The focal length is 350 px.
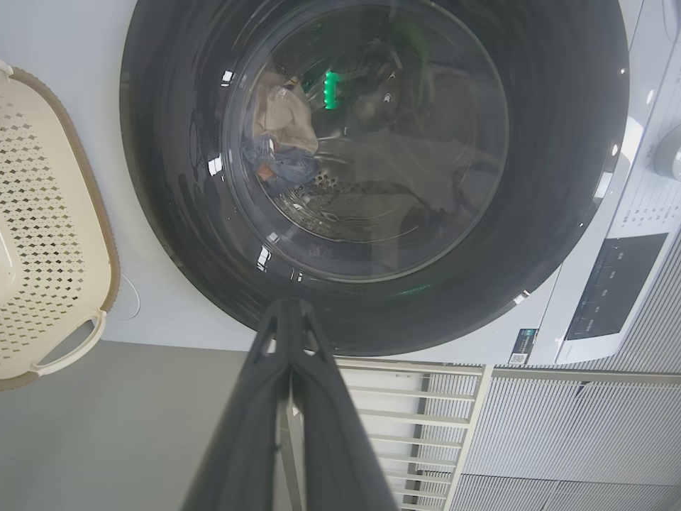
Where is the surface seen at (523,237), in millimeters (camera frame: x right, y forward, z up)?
(177, 357, 18)

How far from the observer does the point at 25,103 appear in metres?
0.31

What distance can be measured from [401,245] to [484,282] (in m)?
0.09

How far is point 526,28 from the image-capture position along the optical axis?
0.926 feet

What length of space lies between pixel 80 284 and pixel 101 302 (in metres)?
0.04

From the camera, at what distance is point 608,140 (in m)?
0.31

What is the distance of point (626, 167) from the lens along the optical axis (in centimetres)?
34.9

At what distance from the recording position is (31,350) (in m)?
0.33

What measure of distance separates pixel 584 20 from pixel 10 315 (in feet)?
2.09

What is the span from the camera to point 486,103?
32.4cm

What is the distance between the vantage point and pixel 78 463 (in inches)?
19.34

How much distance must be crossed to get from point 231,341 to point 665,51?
56.2cm

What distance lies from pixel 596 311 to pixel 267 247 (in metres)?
0.40

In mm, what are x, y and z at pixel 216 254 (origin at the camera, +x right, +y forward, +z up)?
(-139, 372, 1)

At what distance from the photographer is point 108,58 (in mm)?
313

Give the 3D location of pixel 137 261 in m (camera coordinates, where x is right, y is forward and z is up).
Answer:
(-0.273, 0.435, -0.009)

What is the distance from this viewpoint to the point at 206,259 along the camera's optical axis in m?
0.37

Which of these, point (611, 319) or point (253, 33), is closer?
point (253, 33)

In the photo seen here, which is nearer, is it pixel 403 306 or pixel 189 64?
pixel 189 64

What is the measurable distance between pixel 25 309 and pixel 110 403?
27.8cm

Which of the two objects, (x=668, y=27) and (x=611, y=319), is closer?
(x=668, y=27)
